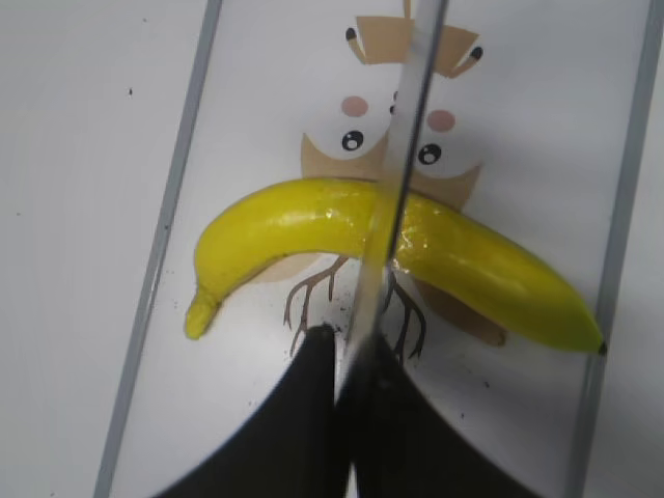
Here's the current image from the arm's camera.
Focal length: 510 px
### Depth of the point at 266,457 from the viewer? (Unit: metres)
0.074 metres

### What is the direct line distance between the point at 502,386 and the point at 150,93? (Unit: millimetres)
231 millimetres

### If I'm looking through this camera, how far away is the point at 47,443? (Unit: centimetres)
27.2 centimetres

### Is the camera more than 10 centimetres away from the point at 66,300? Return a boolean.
true

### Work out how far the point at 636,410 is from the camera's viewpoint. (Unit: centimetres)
23.7 centimetres

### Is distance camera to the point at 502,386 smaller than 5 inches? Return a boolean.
false

